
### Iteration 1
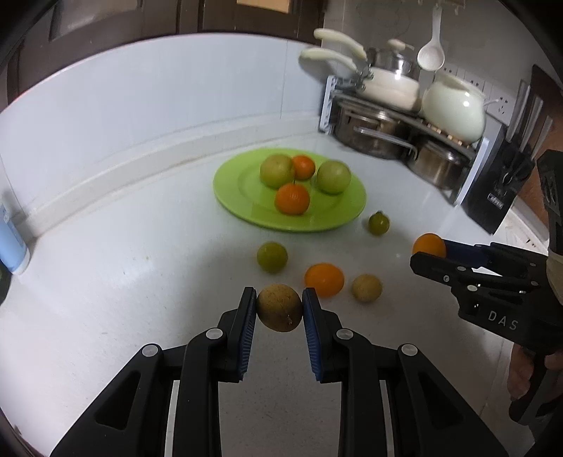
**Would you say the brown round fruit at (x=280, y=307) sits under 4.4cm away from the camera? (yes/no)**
no

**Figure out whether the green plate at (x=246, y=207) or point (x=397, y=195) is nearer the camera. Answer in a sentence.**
The green plate at (x=246, y=207) is closest.


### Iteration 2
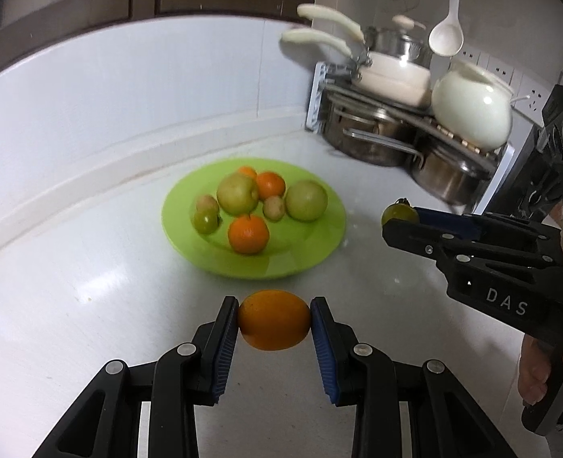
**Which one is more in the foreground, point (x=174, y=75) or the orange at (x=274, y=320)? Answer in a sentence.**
The orange at (x=274, y=320) is the nearer one.

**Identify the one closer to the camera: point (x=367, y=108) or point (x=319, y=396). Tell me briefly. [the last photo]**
Point (x=319, y=396), by the look of it.

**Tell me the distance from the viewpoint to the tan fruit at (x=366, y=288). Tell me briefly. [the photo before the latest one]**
18.1cm or so.

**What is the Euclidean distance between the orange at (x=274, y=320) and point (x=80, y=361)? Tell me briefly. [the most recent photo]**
Estimated: 19.7cm.

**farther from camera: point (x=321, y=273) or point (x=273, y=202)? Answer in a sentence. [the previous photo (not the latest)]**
Point (x=273, y=202) lies farther out.

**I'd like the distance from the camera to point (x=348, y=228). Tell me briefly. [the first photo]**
Depth: 26.6cm.

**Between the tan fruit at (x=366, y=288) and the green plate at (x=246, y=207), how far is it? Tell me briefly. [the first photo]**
Around 16.2cm.

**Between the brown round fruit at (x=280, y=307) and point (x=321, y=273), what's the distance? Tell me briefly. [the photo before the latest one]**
Close to 8.1cm.

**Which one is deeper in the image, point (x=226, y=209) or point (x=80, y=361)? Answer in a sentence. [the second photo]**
Point (x=226, y=209) is more distant.

